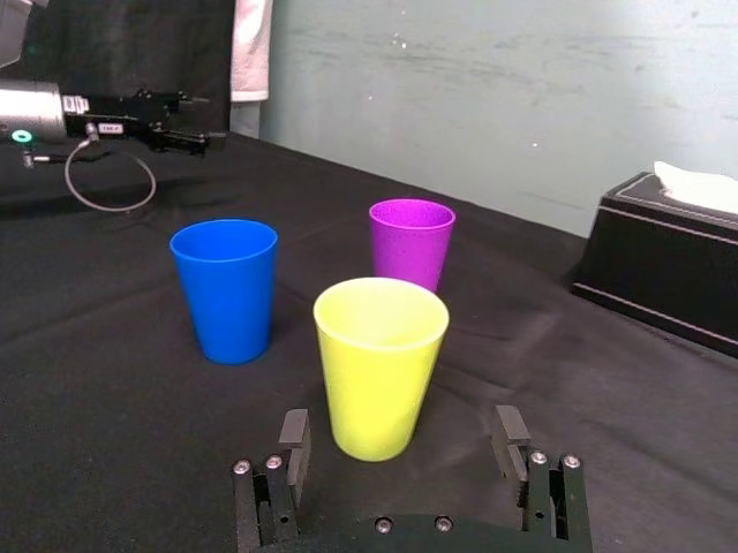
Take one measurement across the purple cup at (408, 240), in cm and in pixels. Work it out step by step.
Physical span ≈ 5.6 cm
Edges: (372, 231), (446, 250)
Apparent span = √((446 - 372)² + (250 - 231)²) = 76 px
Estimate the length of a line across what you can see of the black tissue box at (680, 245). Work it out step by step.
Physical span ≈ 13.4 cm
Edges: (651, 324), (707, 174)
Apparent span = √((707 - 651)² + (324 - 174)²) = 160 px
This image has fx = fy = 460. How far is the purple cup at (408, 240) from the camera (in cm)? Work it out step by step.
Distance from the camera = focal length · physical span / apparent span = 460 · 5.6 / 76 = 33.9 cm
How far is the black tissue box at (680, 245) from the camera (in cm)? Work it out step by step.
Distance from the camera = focal length · physical span / apparent span = 460 · 13.4 / 160 = 38.5 cm
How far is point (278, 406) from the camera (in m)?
0.270
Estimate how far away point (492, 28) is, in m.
0.791
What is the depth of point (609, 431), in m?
0.269
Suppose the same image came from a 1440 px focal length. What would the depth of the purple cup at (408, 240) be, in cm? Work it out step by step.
Distance from the camera = focal length · physical span / apparent span = 1440 · 5.6 / 76 = 106.1 cm
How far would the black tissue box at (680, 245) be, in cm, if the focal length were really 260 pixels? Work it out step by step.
Distance from the camera = focal length · physical span / apparent span = 260 · 13.4 / 160 = 21.8 cm
